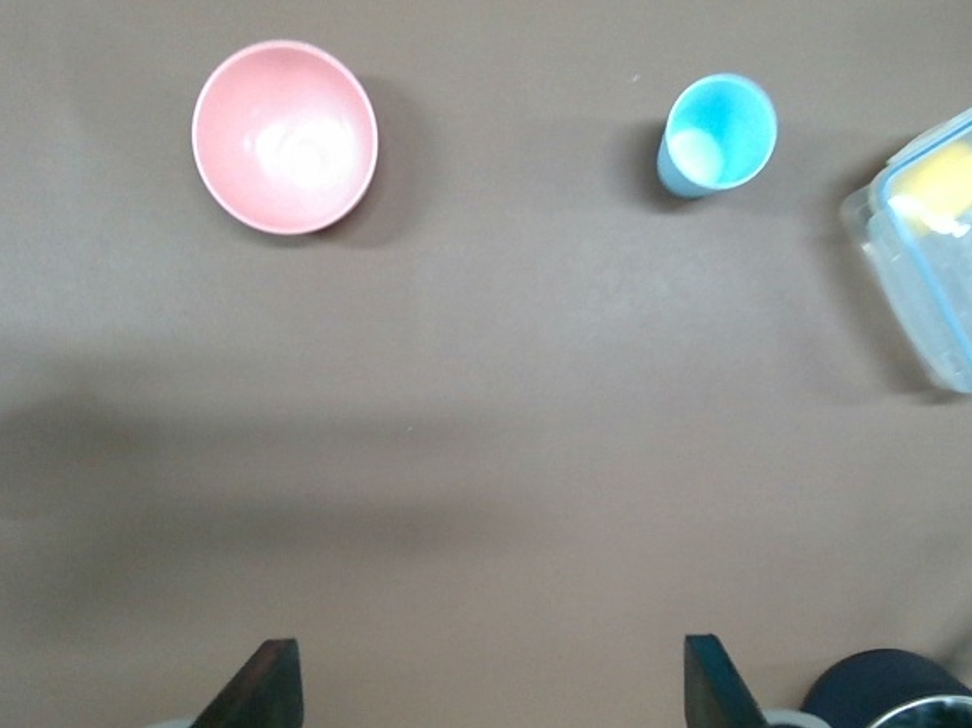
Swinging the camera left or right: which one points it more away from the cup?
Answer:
left
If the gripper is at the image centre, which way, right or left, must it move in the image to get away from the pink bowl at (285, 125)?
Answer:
right
